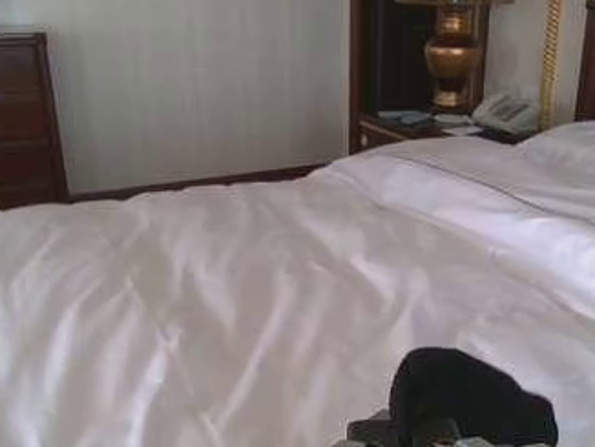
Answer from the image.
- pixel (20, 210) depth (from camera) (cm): 154
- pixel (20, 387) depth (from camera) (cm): 90
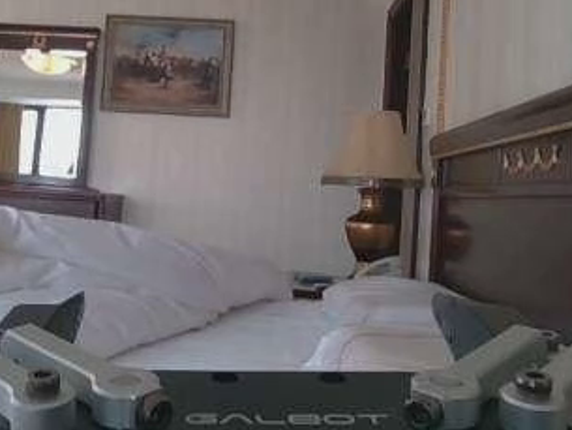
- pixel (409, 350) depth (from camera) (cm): 131
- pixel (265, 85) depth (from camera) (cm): 441
